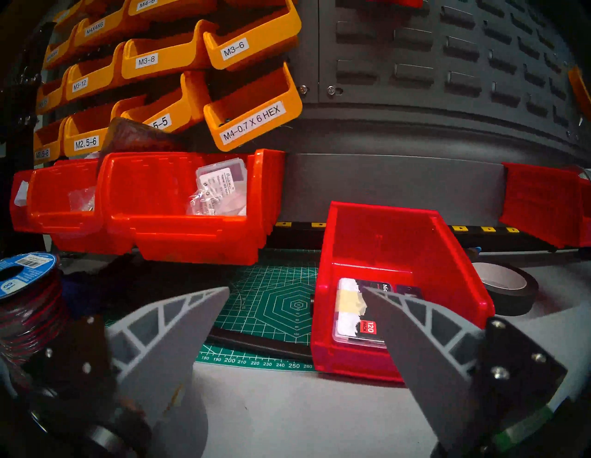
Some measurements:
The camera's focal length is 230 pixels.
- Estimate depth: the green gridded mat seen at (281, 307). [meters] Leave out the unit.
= 0.235
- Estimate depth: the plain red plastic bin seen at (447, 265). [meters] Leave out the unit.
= 0.161
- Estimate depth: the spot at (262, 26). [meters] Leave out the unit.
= 0.175
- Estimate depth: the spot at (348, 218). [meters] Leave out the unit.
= 0.224
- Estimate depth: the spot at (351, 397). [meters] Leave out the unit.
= 0.136
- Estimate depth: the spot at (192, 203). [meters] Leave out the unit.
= 0.184
